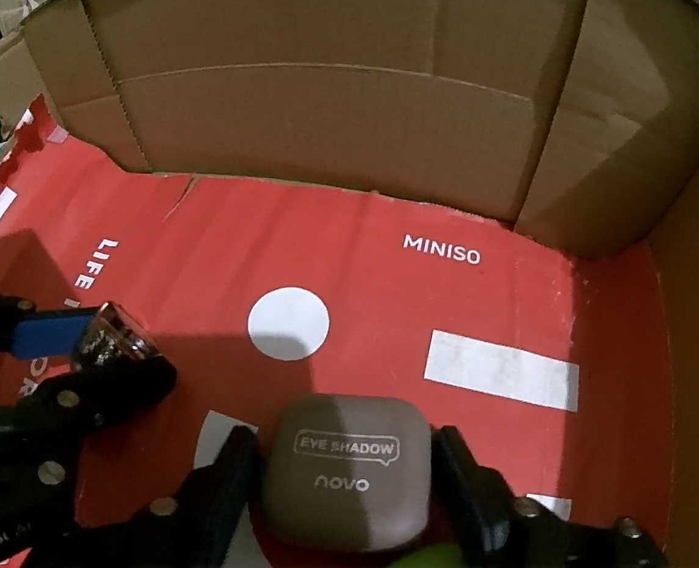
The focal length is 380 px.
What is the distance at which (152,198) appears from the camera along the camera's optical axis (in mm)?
192

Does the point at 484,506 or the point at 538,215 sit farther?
the point at 538,215

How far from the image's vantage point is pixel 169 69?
14.4 cm

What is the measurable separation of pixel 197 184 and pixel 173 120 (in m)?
0.040

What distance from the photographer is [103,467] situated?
0.108 metres

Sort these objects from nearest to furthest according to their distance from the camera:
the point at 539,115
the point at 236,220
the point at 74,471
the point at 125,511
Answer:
the point at 74,471
the point at 125,511
the point at 539,115
the point at 236,220

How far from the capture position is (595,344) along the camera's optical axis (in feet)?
0.441

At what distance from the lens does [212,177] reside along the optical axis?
19.6cm

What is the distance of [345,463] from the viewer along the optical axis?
3.71 inches

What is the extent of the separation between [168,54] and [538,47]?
154 mm

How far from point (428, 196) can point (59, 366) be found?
0.631ft

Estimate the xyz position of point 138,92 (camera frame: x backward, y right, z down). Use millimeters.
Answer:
(-158, -109, -106)

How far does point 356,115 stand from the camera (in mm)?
149

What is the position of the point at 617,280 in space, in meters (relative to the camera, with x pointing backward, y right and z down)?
(-0.145, 0.126, -0.007)

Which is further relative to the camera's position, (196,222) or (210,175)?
(210,175)

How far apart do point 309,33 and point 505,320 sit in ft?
0.454

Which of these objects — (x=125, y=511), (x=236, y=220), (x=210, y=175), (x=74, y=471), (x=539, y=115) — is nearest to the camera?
(x=74, y=471)

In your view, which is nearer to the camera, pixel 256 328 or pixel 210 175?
pixel 256 328

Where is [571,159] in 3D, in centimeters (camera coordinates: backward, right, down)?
(-12.6, 8.8, -5.3)

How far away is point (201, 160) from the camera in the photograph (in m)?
0.192

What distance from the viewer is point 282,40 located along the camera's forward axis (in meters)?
0.126

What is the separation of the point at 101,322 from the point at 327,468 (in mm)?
95

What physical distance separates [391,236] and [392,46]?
8.3 centimetres
